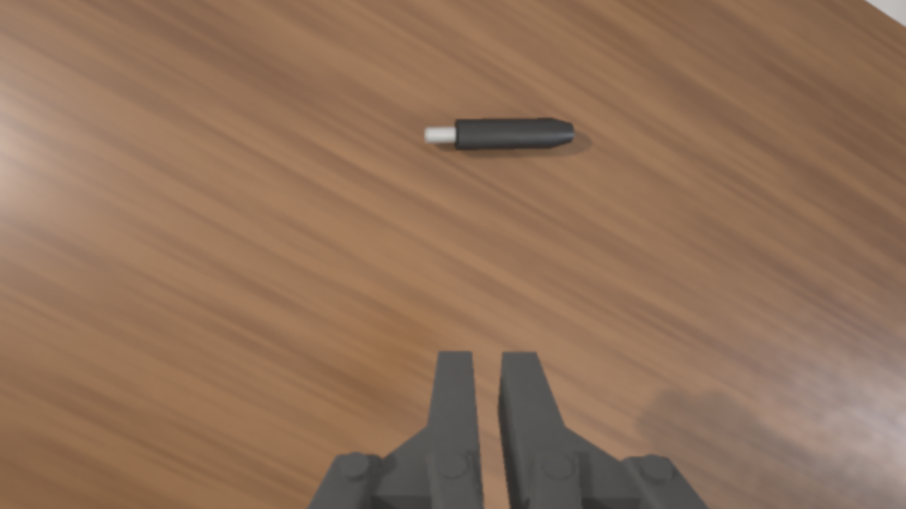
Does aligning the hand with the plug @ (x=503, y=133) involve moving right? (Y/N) Y.
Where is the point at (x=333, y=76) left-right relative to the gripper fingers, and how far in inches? Left 1.8 in.
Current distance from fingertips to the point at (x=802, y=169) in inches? 6.7 in.
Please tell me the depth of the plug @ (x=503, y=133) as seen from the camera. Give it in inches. 7.0 in.
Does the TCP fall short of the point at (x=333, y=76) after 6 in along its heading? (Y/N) N.
